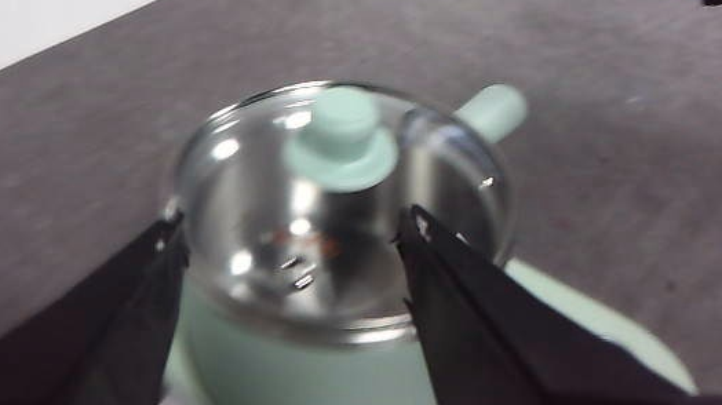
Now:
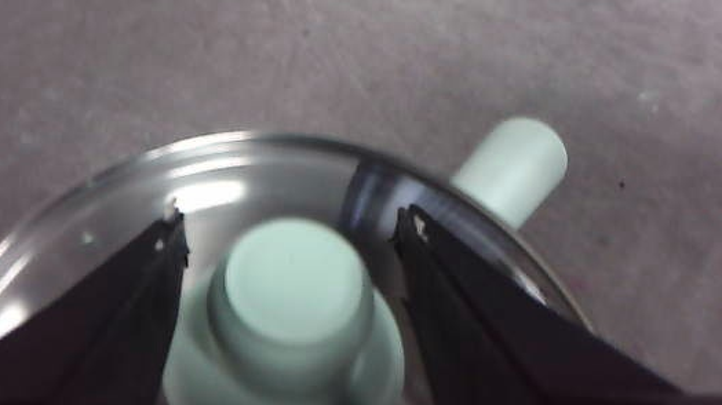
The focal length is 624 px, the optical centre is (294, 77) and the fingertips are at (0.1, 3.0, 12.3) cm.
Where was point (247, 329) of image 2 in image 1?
[323, 118]
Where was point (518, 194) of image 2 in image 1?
[491, 124]
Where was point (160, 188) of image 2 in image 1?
[277, 112]
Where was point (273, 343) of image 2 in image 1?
[335, 121]
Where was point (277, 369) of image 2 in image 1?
[337, 133]
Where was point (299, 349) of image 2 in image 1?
[347, 123]
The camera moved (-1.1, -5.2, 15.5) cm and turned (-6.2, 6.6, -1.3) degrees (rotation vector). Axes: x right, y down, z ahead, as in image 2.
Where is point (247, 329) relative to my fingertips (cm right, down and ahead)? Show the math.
Match in image 1: (323, 118)
Lens distortion: small
With the camera's turn undone = (323, 118) rotated by (6.2, -6.6, 1.3) degrees = (251, 50)
Shift in y = 50 - 329 = -279 px
Pixels from centre = 50 - 77 = -27 px
Depth = (focal length × move down - pixels from centre × move ahead) / shift = (624 × (-5.2) - (-27) × 15.5) / (-279) = (-3244.8 - (-418.5)) / (-279) = -2826.3 / (-279) = 10.1 cm
Right of the camera = (x - centre x) × depth / focal length = (247 - 294) × 10.1 / 624 = -0.8 cm
Down from the camera = (y - centre y) × depth / focal length = (329 - 77) × 10.1 / 624 = 4.1 cm
From the fingertips = (right, down, depth) - fingertips = (-0.8, 4.1, 10.1) - (0.1, 3.0, 12.3) = (-0.9, 1.1, -2.2) cm
Would the fingertips close on that exact spot? yes
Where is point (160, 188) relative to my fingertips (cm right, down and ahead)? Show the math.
Match in image 1: (277, 112)
Lens distortion: small
With the camera's turn undone = (277, 112) rotated by (6.2, -6.6, 1.3) degrees = (204, 43)
Shift in y = 43 - 188 = -145 px
Pixels from centre = 43 - 77 = -34 px
Depth = (focal length × move down - pixels from centre × move ahead) / shift = (624 × (-5.2) - (-34) × 15.5) / (-145) = (-3244.8 - (-527)) / (-145) = -2717.8 / (-145) = 18.7 cm
Right of the camera = (x - centre x) × depth / focal length = (160 - 294) × 18.7 / 624 = -4.0 cm
Down from the camera = (y - centre y) × depth / focal length = (188 - 77) × 18.7 / 624 = 3.3 cm
From the fingertips = (right, down, depth) - fingertips = (-4.0, 3.3, 18.7) - (0.1, 3.0, 12.3) = (-4.1, 0.3, 6.4) cm
Would the fingertips close on that exact spot? no
